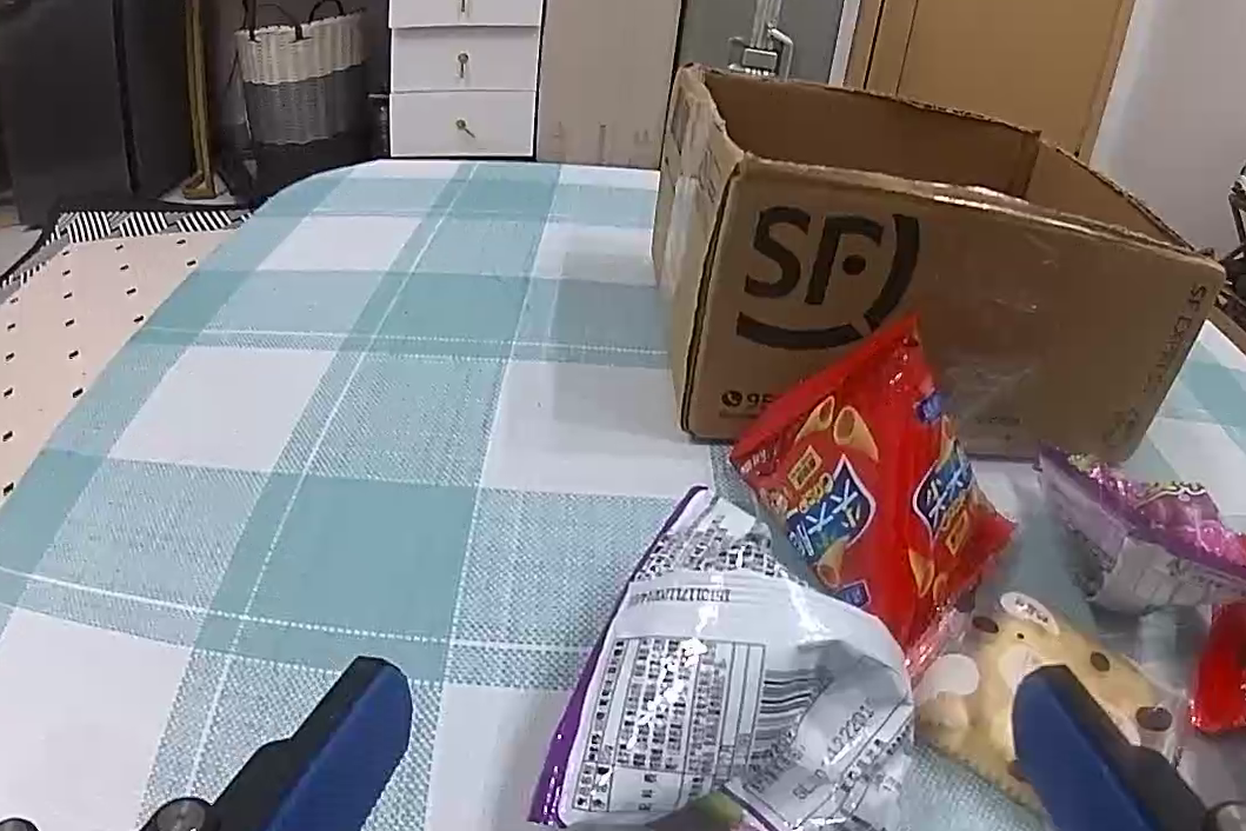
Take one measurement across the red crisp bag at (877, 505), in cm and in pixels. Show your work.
True size ≈ 6.2 cm
Endpoints: (803, 557), (960, 449)
Apparent size = √((960 - 803)² + (557 - 449)²) = 191 px
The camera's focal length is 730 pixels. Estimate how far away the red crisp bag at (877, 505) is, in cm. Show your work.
Depth = focal length × true size / apparent size = 730 × 6.2 / 191 = 23.7 cm
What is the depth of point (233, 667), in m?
0.17
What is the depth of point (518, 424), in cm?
27.8
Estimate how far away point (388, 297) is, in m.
0.34
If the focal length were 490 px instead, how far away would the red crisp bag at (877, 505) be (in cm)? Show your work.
Depth = focal length × true size / apparent size = 490 × 6.2 / 191 = 15.9 cm
